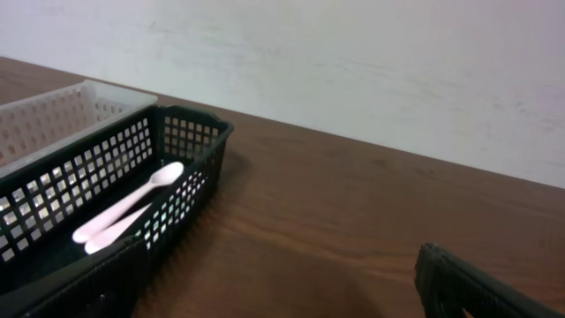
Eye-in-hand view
(1) How far must I translate sideways so my jaws align with the white basket at pixel (48, 119)?
Solution: Just about 296mm left.
(2) With respect to the gripper, is the white spoon at pixel (169, 172) located on the left or on the right?
Solution: Left, no doubt.
(3) Relative to the TCP, is the black basket at pixel (65, 188) off to the right?
Solution: no
(4) Question for the scene: gripper goes 450mm ahead in its facing direction — is the white spoon at pixel (169, 172) still beyond it?
Solution: no
